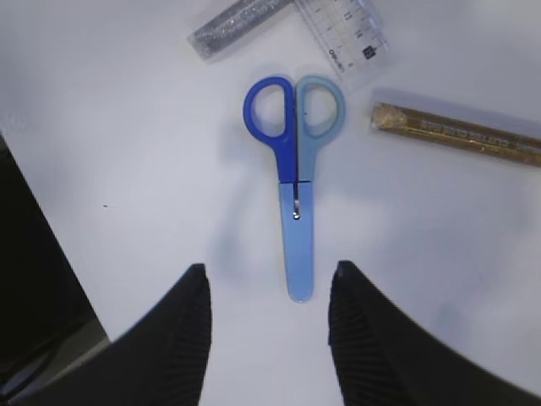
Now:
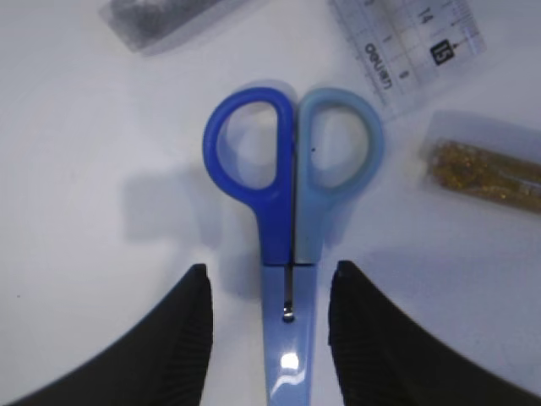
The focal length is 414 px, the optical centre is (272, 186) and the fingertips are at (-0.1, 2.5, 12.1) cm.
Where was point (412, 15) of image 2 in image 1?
[351, 34]
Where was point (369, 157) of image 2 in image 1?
[338, 116]
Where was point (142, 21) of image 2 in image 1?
[210, 42]
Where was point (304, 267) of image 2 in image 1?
[305, 183]
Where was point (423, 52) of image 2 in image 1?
[359, 53]
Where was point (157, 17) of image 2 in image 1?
[218, 40]
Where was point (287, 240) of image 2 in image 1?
[293, 167]
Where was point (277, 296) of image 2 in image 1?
[289, 200]
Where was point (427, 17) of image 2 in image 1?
[359, 34]
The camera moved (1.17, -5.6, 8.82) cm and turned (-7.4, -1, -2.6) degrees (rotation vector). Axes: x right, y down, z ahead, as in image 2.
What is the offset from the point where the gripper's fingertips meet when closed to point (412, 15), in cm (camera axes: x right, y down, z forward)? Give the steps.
Same point in image 1: (351, 34)
Lens distortion: small
Corrected for the turn = (351, 34) rotated by (7.4, 1, 2.6) degrees = (372, -27)
Shift in y = -27 - 15 = -42 px
Pixels from centre = -27 - 186 = -213 px
Depth = (focal length * move down - pixels from centre * move ahead) / shift = (414 * (-5.6) - (-213) * 8.82) / (-42) = (-2318.4 - (-1878.66)) / (-42) = -439.74 / (-42) = 10.5 cm
Right of the camera = (x - centre x) * depth / focal length = (412 - 272) * 10.5 / 414 = 3.6 cm
Down from the camera = (y - centre y) * depth / focal length = (15 - 186) * 10.5 / 414 = -4.3 cm
Offset = (right, down, depth) - fingertips = (3.6, -4.3, 10.5) - (-0.1, 2.5, 12.1) = (3.7, -6.8, -1.6) cm
Would closing now pinch that exact spot? no
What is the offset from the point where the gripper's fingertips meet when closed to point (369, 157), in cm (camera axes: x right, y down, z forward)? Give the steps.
Same point in image 1: (338, 116)
Lens distortion: small
Corrected for the turn = (338, 116) rotated by (7.4, 1, 2.6) degrees = (352, 63)
Shift in y = 63 - 157 = -94 px
Pixels from centre = 63 - 186 = -123 px
Depth = (focal length * move down - pixels from centre * move ahead) / shift = (414 * (-5.6) - (-123) * 8.82) / (-94) = (-2318.4 - (-1084.86)) / (-94) = -1233.54 / (-94) = 13.1 cm
Right of the camera = (x - centre x) * depth / focal length = (369 - 272) * 13.1 / 414 = 3.1 cm
Down from the camera = (y - centre y) * depth / focal length = (157 - 186) * 13.1 / 414 = -0.9 cm
Offset = (right, down, depth) - fingertips = (3.1, -0.9, 13.1) - (-0.1, 2.5, 12.1) = (3.2, -3.4, 1.0) cm
Would closing now pinch that exact spot? no
